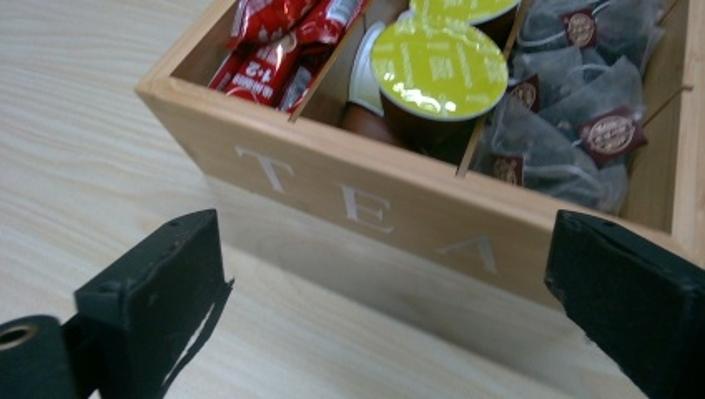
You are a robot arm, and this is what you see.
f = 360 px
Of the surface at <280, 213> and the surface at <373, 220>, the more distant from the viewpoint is the surface at <280, 213>.
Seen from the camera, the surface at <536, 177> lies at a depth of 0.14 m.
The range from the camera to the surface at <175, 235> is 0.07 m.
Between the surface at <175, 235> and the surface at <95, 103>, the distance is 0.26 m.
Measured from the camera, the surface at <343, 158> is 0.14 m away.
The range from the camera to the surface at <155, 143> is 0.24 m.
